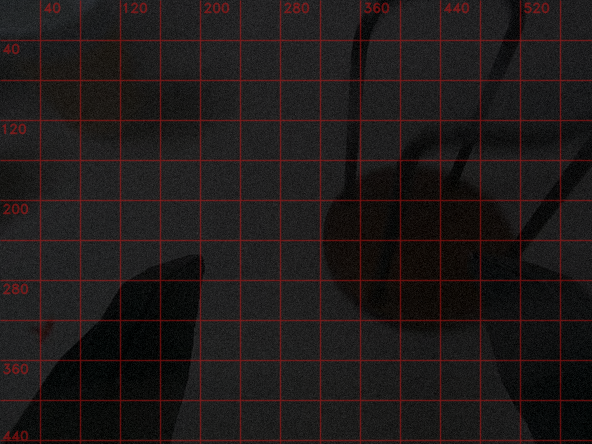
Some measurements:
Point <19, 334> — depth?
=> 20.8cm
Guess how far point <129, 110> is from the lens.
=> 27.6cm
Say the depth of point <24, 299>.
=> 21.9cm
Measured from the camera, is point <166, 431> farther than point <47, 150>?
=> no
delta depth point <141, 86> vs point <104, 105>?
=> 5.1cm
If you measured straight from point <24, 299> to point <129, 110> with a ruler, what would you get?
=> 13.6cm
